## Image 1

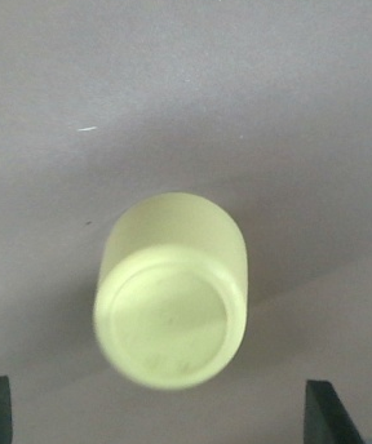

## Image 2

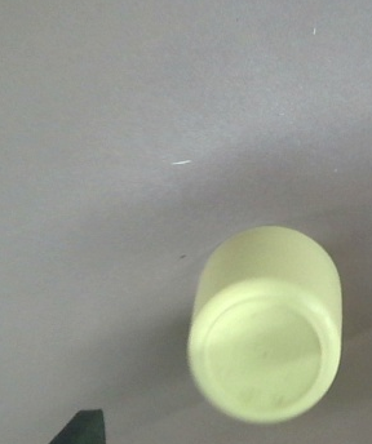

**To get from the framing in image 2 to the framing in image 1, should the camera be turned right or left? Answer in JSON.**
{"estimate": "right"}

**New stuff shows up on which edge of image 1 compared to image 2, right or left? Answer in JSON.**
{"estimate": "right"}

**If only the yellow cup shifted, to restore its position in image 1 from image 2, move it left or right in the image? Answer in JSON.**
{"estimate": "left"}

